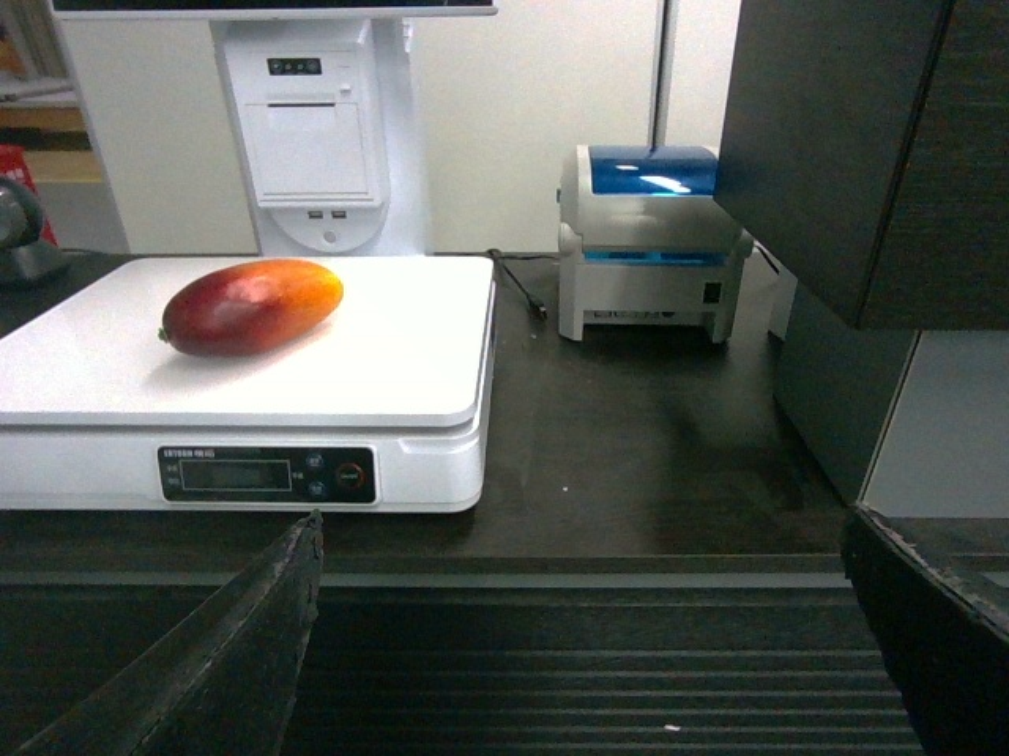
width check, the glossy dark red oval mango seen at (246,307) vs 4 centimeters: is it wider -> yep
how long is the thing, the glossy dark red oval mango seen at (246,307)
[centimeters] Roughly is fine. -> 12 centimeters
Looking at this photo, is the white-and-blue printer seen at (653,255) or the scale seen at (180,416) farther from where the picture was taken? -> the white-and-blue printer
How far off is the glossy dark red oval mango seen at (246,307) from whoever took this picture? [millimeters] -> 397 millimeters
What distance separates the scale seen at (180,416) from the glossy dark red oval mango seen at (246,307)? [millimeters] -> 78 millimeters
